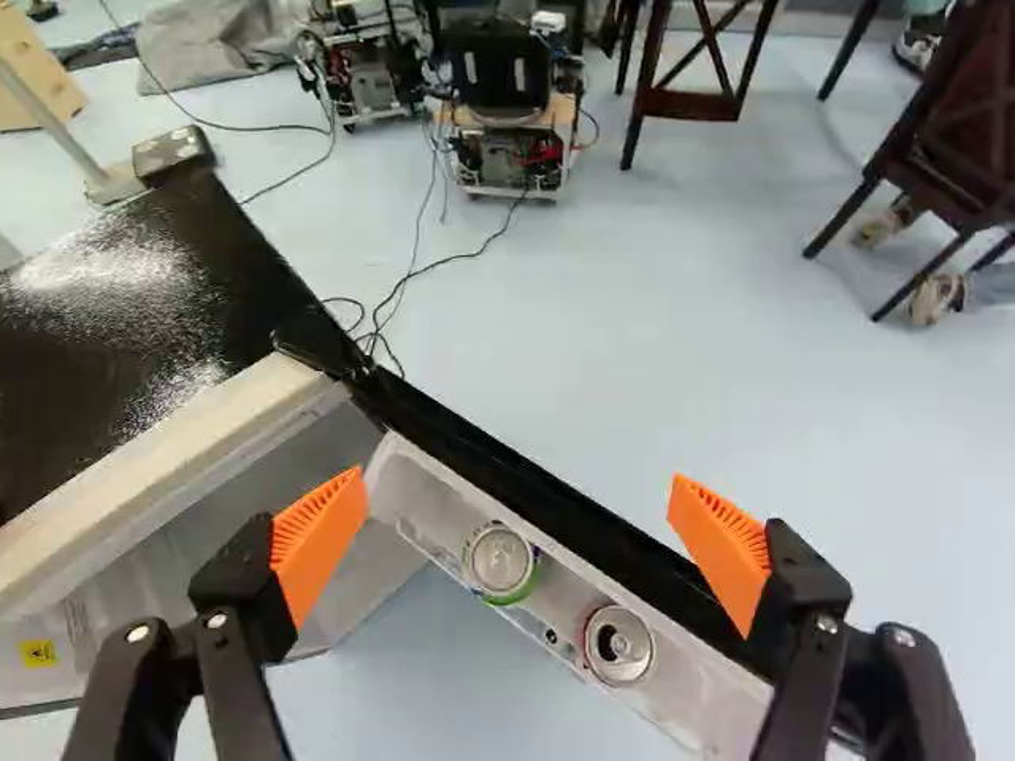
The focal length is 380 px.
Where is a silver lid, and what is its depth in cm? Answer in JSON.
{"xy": [619, 638], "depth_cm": 29.1}
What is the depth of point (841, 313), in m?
1.338
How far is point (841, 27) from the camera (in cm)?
226.4
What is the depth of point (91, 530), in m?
0.271
